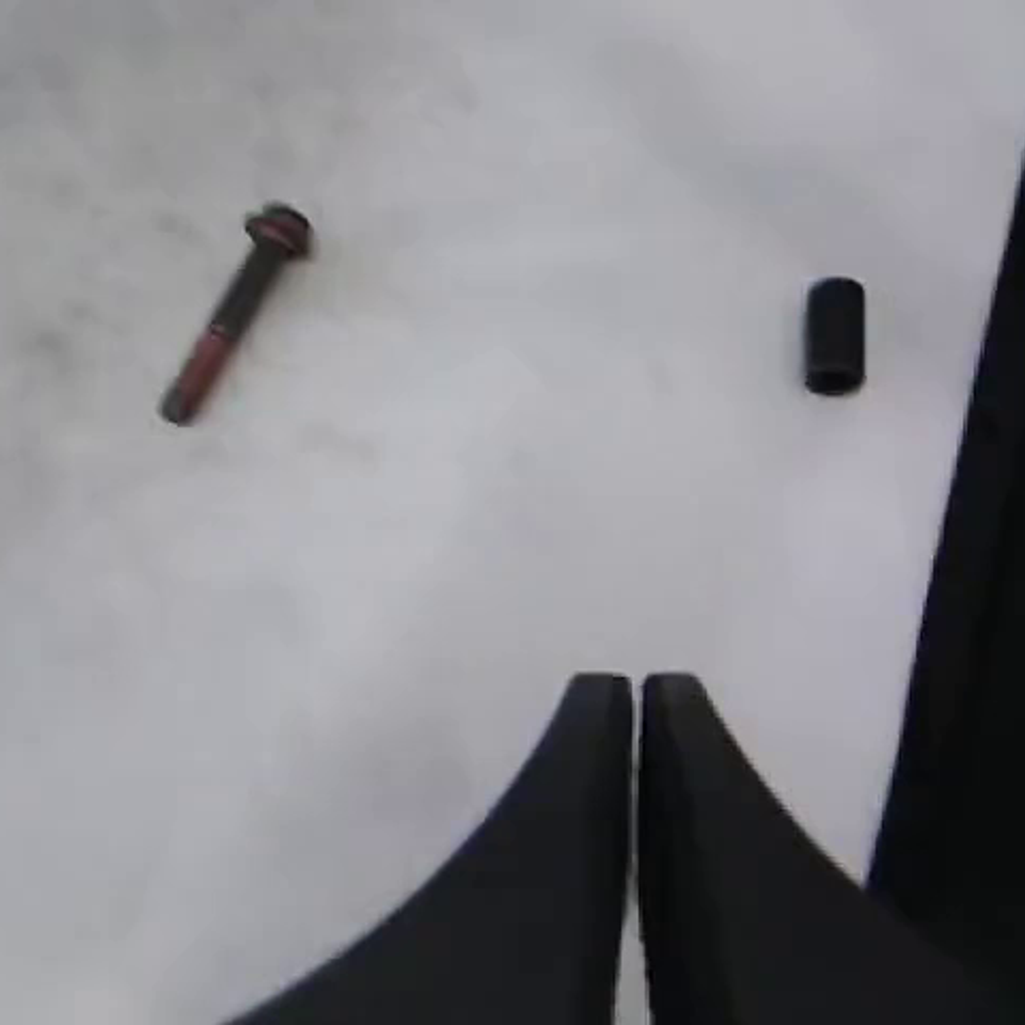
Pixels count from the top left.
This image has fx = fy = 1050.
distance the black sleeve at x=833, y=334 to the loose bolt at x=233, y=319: 17.5 centimeters.
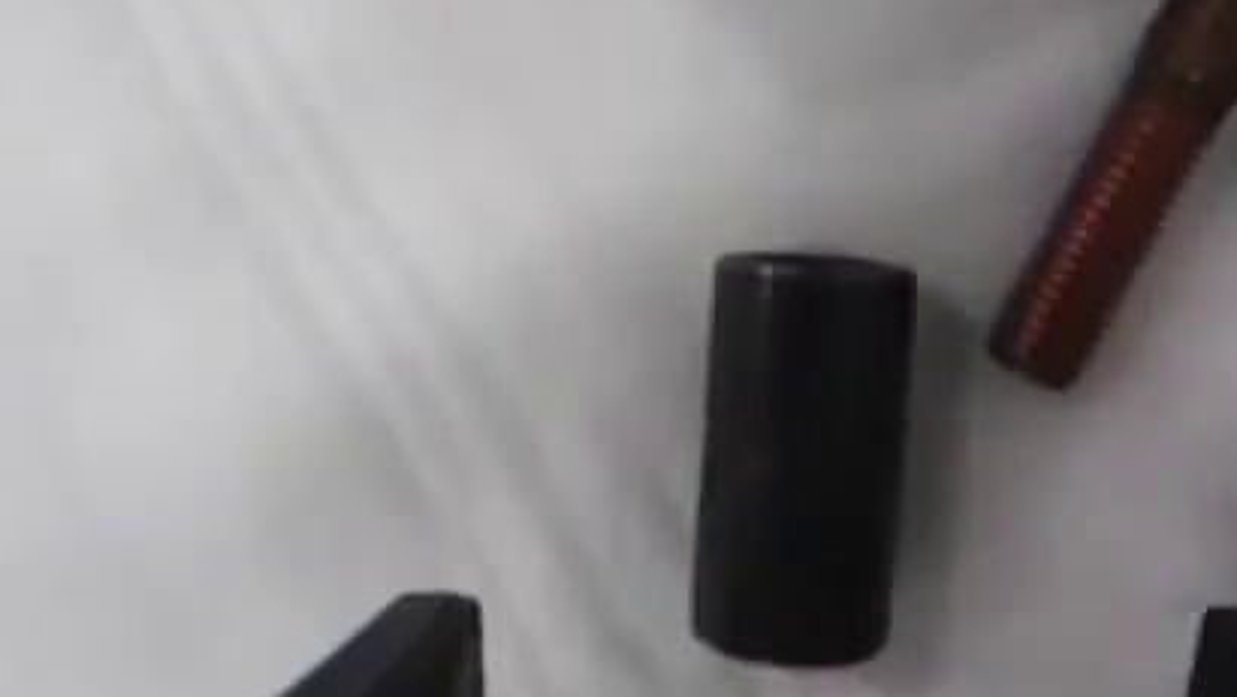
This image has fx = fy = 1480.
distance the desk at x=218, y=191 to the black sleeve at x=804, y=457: 6.4 centimeters.
